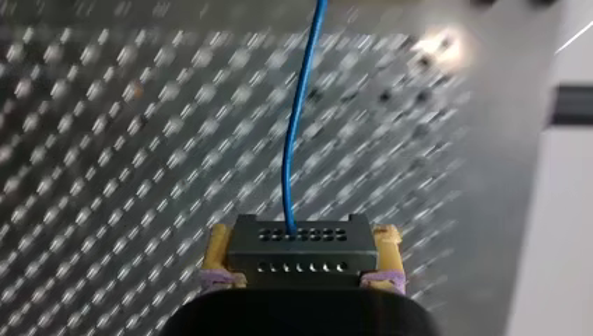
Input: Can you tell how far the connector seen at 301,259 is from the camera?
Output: 0.110 meters
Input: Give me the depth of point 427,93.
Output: 0.228 meters
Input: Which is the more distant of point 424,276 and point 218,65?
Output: Point 424,276
